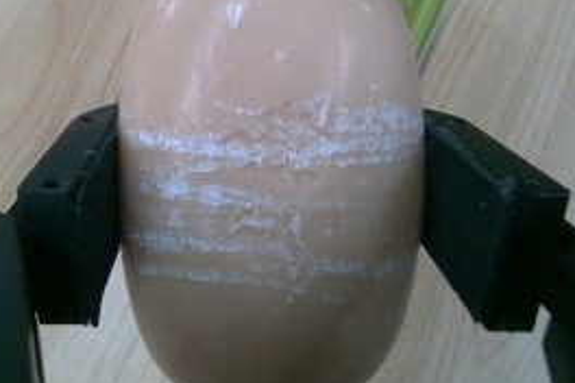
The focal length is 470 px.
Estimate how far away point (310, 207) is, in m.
0.071
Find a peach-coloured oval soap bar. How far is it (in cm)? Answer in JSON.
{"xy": [271, 116], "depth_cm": 7.0}
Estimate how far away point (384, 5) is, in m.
0.075
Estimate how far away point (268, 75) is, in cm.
7.0
